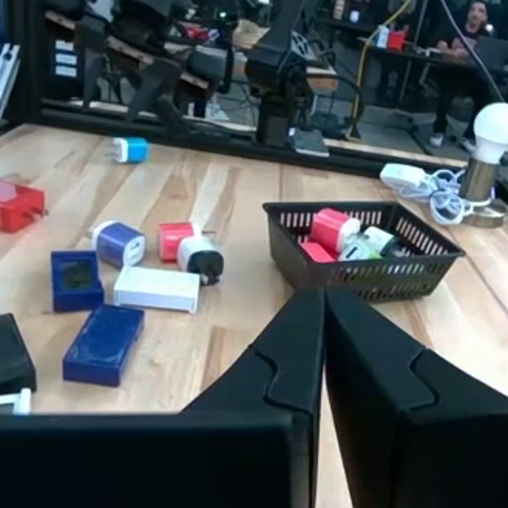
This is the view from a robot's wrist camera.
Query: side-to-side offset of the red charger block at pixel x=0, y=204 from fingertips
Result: 26.1cm left
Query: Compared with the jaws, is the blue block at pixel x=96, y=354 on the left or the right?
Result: left
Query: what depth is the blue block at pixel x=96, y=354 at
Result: 30.6cm
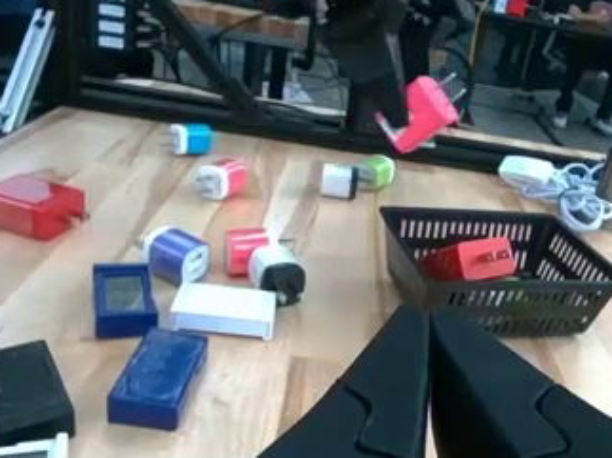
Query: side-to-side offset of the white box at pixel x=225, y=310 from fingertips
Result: 10.8cm left
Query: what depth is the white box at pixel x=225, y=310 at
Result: 38.1cm
